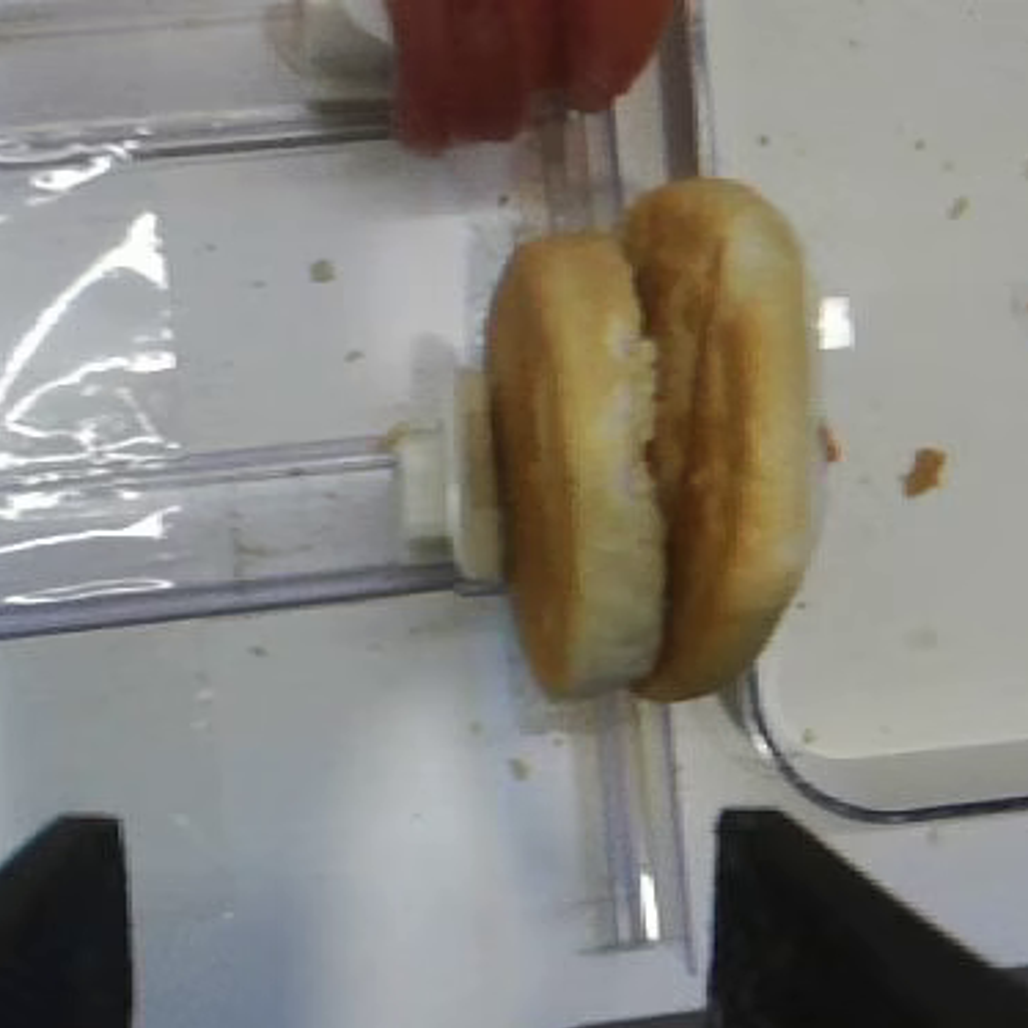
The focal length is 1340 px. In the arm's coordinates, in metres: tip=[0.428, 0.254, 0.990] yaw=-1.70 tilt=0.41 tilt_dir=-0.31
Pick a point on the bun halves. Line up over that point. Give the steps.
Bun halves: pixel (655, 438)
Going straight down, the gripper lands at: (346, 744)
Gap right in the picture ~ 0.048 m
Gap up in the picture ~ 0.057 m
Picture right, in the arm's axes = (cos(yaw), sin(yaw)) = (cos(-1.70), sin(-1.70)) = (-0.129, -0.992)
Picture up, in the arm's axes = (-sin(yaw), cos(yaw)) = (0.992, -0.129)
Move = gap right * picture right + gap up * picture up = 0.048 * (-0.129, -0.992) + 0.057 * (0.992, -0.129) = (0.050, -0.055) m
New position = tip + move = (0.428, 0.254) + (0.050, -0.055) = (0.478, 0.199) m
Length of the move = sqrt(0.050**2 + (-0.055)**2) = 0.074 m
Lined up already (within 0.02 m)? 0.074 >= 0.02, so no
